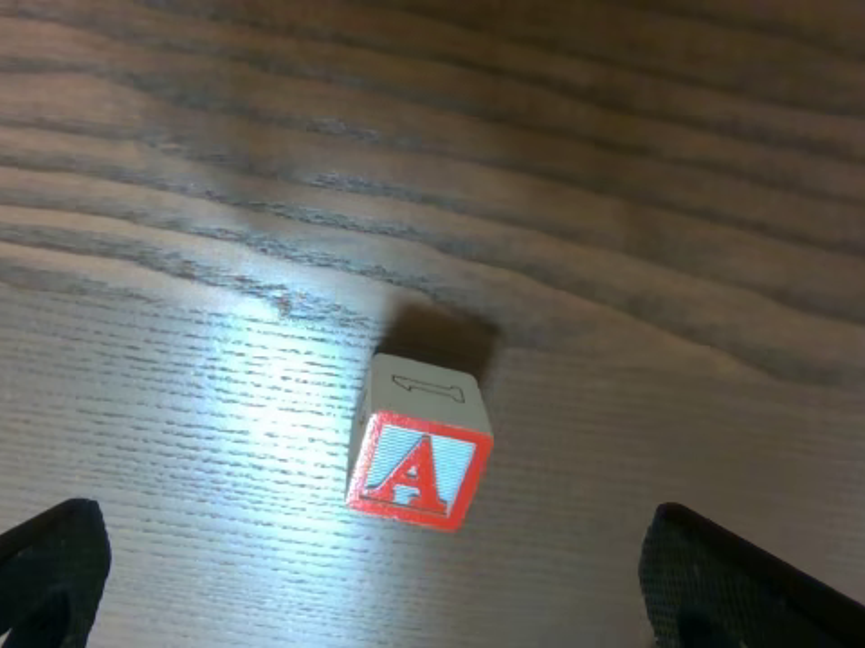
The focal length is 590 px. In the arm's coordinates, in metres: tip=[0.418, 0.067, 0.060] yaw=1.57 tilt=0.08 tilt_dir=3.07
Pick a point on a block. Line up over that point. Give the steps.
Block: pixel (422, 429)
Spot straight below the gripper: (362, 392)
Gap right in the picture ~ 0.014 m
Gap up in the picture ~ -0.005 m
Picture right, in the arm's axes = (cos(yaw), sin(yaw)) = (cos(1.57), sin(1.57)) = (0.001, 1.000)
Picture up, in the arm's axes = (-sin(yaw), cos(yaw)) = (-1.000, 0.001)
Move = gap right * picture right + gap up * picture up = 0.014 * (0.001, 1.000) + (-0.005) * (-1.000, 0.001) = (0.005, 0.014) m
Goal = tip + move = (0.418, 0.067) + (0.005, 0.014) = (0.423, 0.081) m
Distance to move = sqrt(0.005**2 + 0.014**2) = 0.015 m
Lined up to begin with (within 0.02 m)? 0.015 < 0.02, so yes
